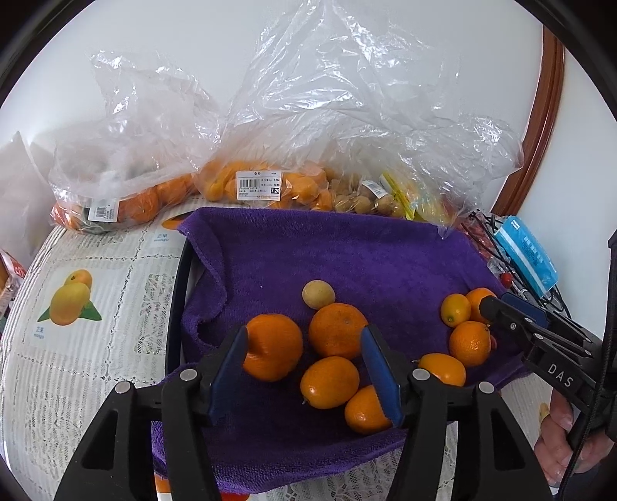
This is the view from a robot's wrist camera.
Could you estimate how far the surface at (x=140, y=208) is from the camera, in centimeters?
Estimated at 21.0 centimeters.
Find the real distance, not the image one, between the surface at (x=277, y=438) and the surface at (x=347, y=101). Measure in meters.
0.201 meters or so.
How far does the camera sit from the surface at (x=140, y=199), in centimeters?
Looks like 20.8 centimeters.
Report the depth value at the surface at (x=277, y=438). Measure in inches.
Maybe 4.5 inches.
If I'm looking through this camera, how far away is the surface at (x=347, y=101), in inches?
4.3 inches or so.
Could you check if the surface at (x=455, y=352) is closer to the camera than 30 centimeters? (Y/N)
Y.
